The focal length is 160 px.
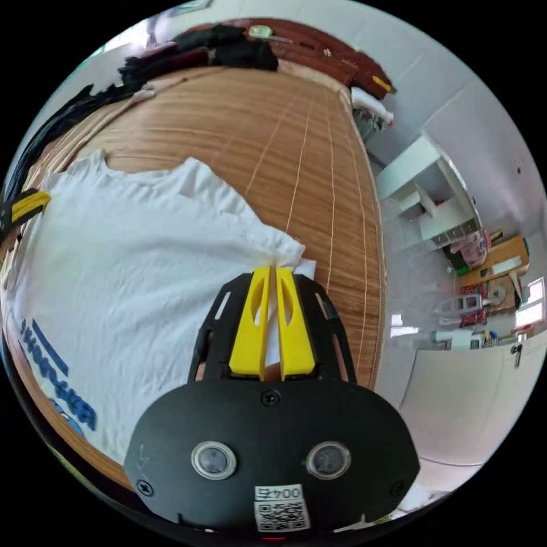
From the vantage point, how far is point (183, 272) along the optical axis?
0.203m

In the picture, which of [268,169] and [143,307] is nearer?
[143,307]

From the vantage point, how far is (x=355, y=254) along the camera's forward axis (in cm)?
29.2

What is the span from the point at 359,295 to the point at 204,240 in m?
0.285

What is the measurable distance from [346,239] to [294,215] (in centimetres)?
11.5

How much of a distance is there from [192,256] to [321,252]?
0.708 ft

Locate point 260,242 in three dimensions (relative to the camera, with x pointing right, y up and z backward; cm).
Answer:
(-2.3, 5.9, -26.2)

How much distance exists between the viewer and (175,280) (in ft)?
0.653

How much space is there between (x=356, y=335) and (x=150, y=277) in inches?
14.32

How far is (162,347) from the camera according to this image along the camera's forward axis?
0.593 ft

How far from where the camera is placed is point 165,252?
198 mm

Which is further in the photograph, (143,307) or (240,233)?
(240,233)

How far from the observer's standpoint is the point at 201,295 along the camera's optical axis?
0.208m

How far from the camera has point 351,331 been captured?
0.268m

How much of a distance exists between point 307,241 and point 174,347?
277 mm

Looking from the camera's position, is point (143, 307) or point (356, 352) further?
point (356, 352)

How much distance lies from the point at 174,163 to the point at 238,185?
160 millimetres

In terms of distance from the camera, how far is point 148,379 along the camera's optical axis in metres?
0.167

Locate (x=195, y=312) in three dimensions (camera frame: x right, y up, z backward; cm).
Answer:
(-11.1, -4.9, -20.6)

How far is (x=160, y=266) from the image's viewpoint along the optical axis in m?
0.195

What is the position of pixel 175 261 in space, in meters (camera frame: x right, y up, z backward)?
(-0.142, 0.023, -0.201)
